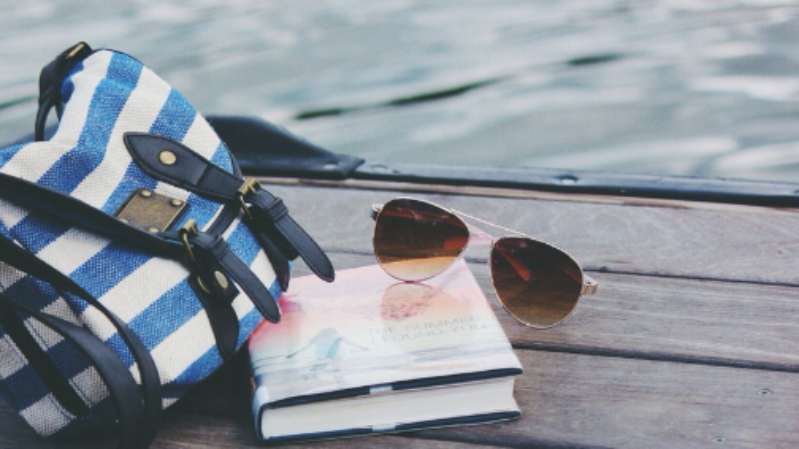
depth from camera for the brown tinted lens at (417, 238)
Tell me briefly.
94.3cm from the camera.
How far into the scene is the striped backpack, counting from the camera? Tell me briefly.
Looks like 82.8cm.
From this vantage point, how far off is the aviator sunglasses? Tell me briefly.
It's roughly 94.1cm from the lens.
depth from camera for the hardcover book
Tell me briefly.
Depth: 84.5cm.
